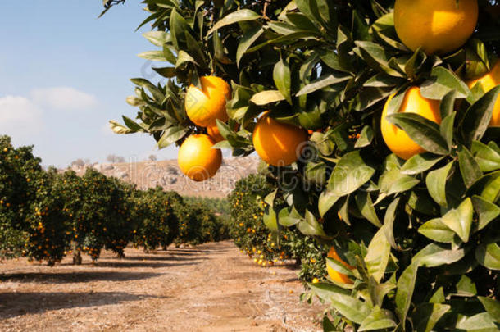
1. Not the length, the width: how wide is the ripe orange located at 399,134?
The physical width of the ripe orange located at 399,134 comes out to 0.073 metres.
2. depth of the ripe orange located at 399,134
The ripe orange located at 399,134 is at a depth of 0.644 metres.
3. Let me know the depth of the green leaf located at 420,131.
The distance between the camera and the green leaf located at 420,131 comes out to 0.635 metres.
